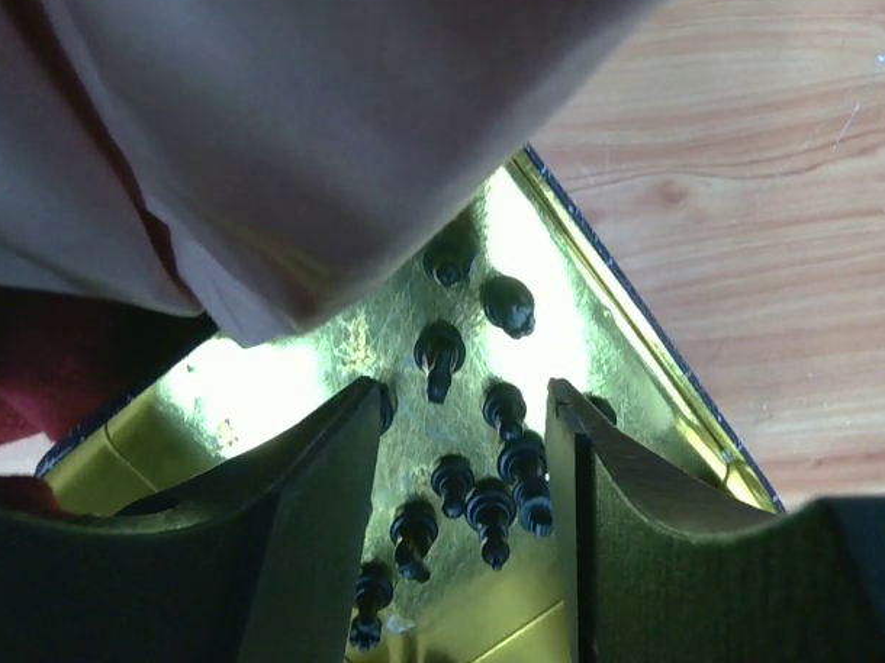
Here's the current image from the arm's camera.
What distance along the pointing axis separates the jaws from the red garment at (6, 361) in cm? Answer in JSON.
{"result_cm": 1.6}
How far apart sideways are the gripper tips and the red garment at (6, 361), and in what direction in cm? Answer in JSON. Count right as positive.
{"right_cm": -12.5}
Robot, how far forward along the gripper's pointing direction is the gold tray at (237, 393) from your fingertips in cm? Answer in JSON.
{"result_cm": 3.5}
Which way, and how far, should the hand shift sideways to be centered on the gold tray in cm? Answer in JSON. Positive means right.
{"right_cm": -8.0}
